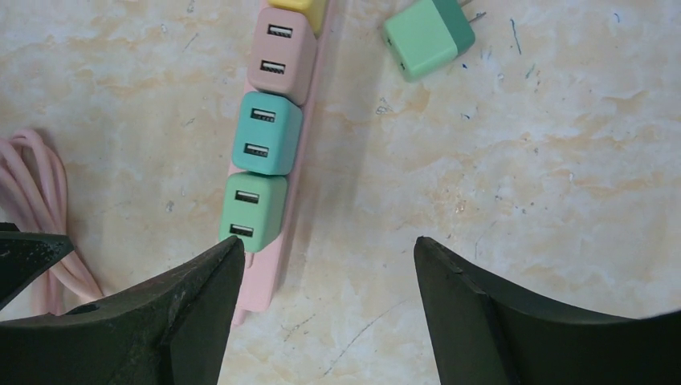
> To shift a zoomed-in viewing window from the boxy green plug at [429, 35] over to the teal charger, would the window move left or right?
left
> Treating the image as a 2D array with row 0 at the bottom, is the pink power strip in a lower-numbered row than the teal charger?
yes
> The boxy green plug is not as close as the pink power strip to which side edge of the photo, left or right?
left
